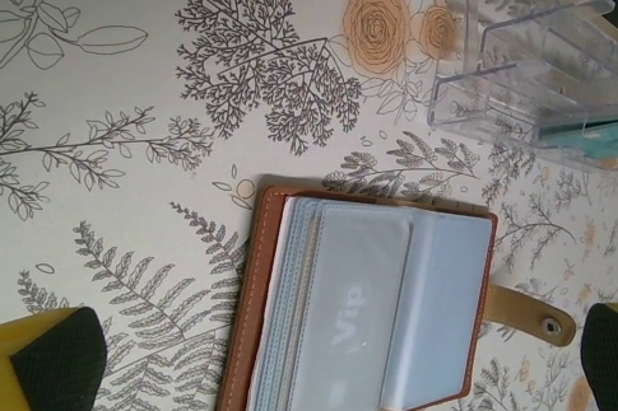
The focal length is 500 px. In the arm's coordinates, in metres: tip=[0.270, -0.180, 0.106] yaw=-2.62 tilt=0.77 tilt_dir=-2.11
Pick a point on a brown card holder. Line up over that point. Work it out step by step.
Brown card holder: pixel (505, 306)
Going straight down, the gripper lands at: (160, 231)
Offset right in the image ≈ 0.192 m
Offset up in the image ≈ -0.078 m
Image right, in the arm's axes = (cos(yaw), sin(yaw)) = (cos(-2.62), sin(-2.62)) = (-0.867, -0.498)
Image up, in the arm's axes = (-sin(yaw), cos(yaw)) = (0.498, -0.867)
Move = offset right × image right + offset up × image up = 0.192 × (-0.867, -0.498) + (-0.078) × (0.498, -0.867) = (-0.205, -0.028) m
New position = tip + move = (0.270, -0.180) + (-0.205, -0.028) = (0.065, -0.208) m
Distance to move = √((-0.205)² + (-0.028)²) = 0.207 m
Lined up before moving (within 0.02 m)? 0.207 ≥ 0.02, so no
